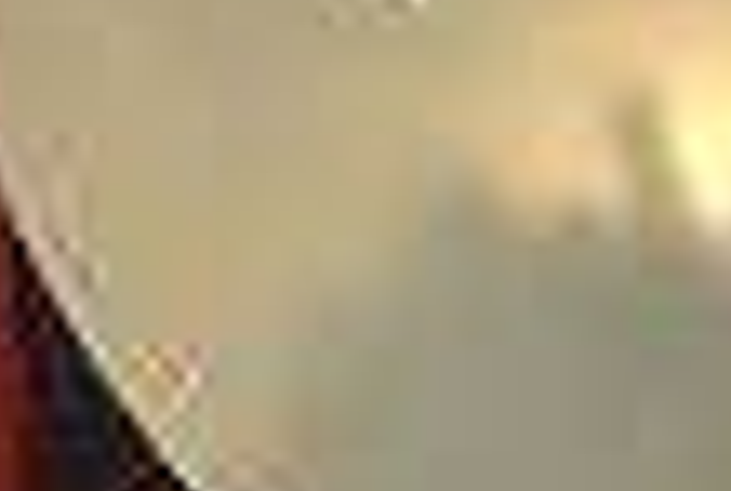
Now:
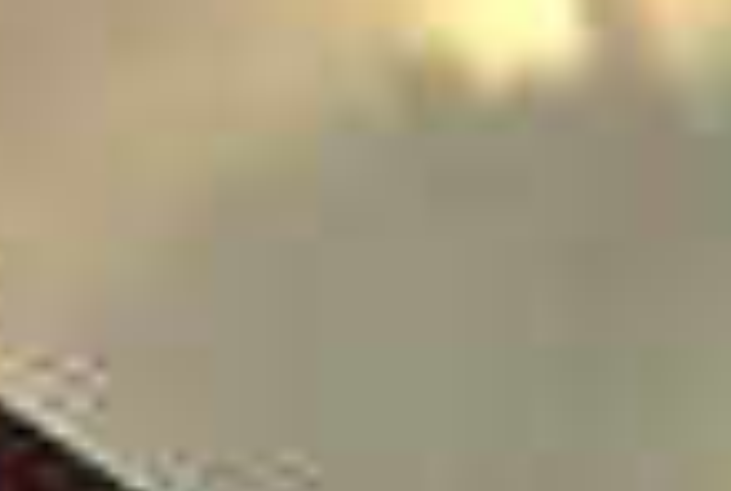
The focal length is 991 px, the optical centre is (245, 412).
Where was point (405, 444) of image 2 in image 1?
out of view
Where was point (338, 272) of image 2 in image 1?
[510, 439]
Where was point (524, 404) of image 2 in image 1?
out of view
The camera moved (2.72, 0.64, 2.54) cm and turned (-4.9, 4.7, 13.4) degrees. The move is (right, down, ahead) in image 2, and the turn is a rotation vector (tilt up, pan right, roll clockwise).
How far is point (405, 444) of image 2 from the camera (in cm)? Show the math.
Same point in image 1: out of view, so can't triangulate
Depth ≈ 28.5 cm
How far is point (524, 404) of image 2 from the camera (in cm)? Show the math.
Same point in image 1: out of view, so can't triangulate
Depth ≈ 27.6 cm
